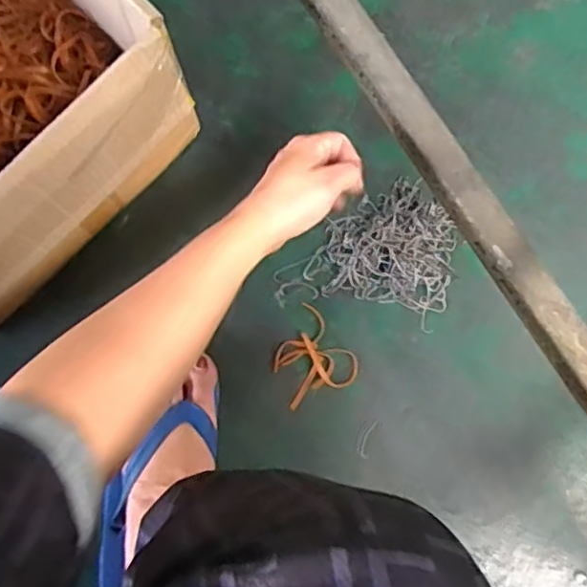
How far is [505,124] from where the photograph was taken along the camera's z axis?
2.242ft

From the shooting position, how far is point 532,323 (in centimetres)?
48.6

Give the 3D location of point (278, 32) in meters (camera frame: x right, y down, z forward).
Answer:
(-0.016, -0.289, 0.690)

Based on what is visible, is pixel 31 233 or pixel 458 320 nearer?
pixel 31 233

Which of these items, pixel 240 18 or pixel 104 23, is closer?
pixel 104 23

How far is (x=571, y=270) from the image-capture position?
2.194 ft

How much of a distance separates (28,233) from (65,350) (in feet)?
0.550

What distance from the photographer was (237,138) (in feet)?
2.187

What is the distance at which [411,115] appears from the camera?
504 millimetres

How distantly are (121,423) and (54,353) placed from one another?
0.191 feet

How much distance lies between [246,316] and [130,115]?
232 mm

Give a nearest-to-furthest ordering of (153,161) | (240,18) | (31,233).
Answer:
(31,233)
(153,161)
(240,18)

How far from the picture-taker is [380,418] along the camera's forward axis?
63.2 cm

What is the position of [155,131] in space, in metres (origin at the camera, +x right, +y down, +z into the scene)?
(-0.122, -0.143, 0.553)

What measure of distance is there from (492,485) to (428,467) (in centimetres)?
6.8

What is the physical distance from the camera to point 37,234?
515 millimetres

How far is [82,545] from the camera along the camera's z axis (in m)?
0.326

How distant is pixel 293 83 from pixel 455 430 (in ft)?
1.319

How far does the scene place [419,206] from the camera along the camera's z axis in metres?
0.652

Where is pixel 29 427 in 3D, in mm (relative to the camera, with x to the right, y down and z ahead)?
(-135, 68, 323)

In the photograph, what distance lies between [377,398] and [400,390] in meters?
0.025

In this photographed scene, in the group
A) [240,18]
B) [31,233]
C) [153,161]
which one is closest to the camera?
[31,233]
